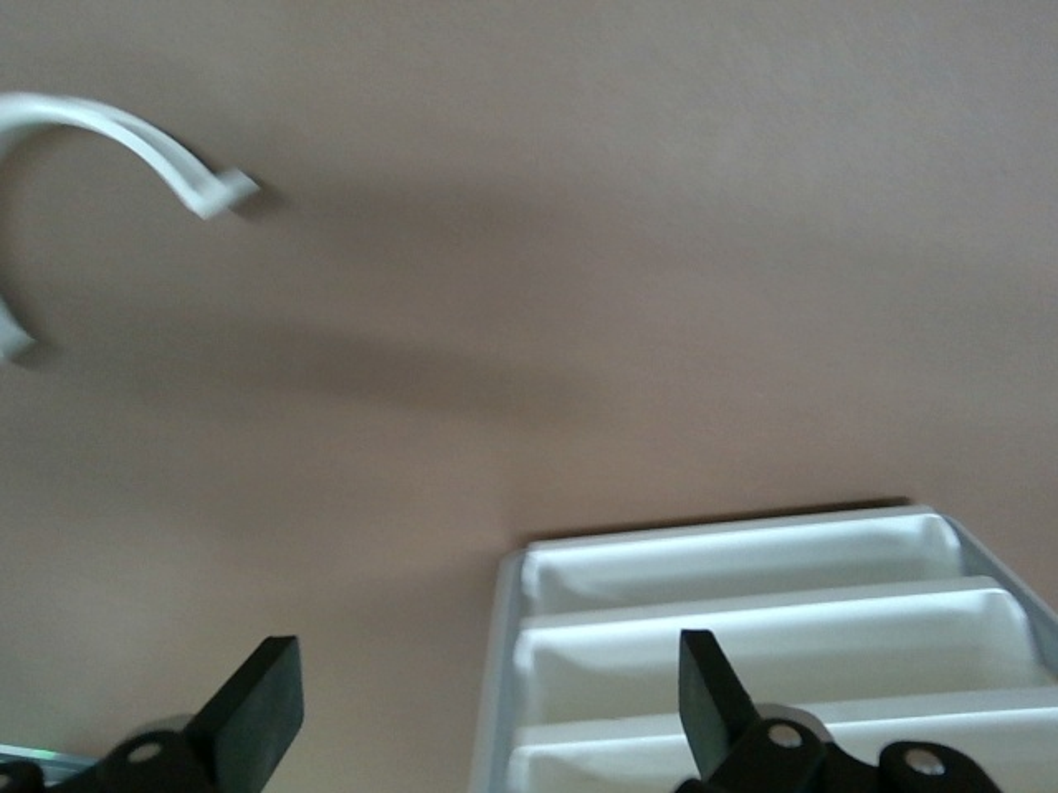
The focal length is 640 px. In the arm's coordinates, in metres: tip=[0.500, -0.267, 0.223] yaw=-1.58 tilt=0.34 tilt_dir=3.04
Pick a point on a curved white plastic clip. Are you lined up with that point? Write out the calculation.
Curved white plastic clip: pixel (207, 194)
Where the gripper would land: (527, 351)
Offset right in the image: about -0.158 m
Offset up in the image: about 0.093 m
Image right, in the arm's axes = (cos(yaw), sin(yaw)) = (cos(-1.58), sin(-1.58)) = (-0.009, -1.000)
Image up, in the arm's axes = (-sin(yaw), cos(yaw)) = (1.000, -0.009)
Move = offset right * image right + offset up * image up = -0.158 * (-0.009, -1.000) + 0.093 * (1.000, -0.009) = (0.094, 0.157) m
New position = tip + move = (0.500, -0.267) + (0.094, 0.157) = (0.594, -0.110) m
Distance to move = sqrt(0.094^2 + 0.157^2) = 0.183 m
Lined up (within 0.02 m)? 0.183 >= 0.02, so no
